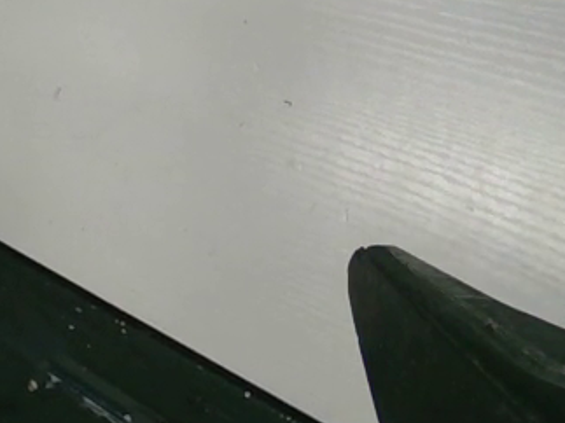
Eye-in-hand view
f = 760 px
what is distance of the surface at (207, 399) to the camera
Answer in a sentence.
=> The camera is separated from the surface at (207, 399) by 413 mm.
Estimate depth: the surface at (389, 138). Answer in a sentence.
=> In camera coordinates, the surface at (389, 138) has a depth of 328 mm.
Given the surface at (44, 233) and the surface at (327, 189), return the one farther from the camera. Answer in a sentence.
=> In this photo, of the surface at (44, 233) and the surface at (327, 189), the more distant one is the surface at (44, 233).
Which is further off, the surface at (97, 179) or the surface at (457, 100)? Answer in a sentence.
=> Between the surface at (97, 179) and the surface at (457, 100), the object deeper in the scene is the surface at (97, 179).
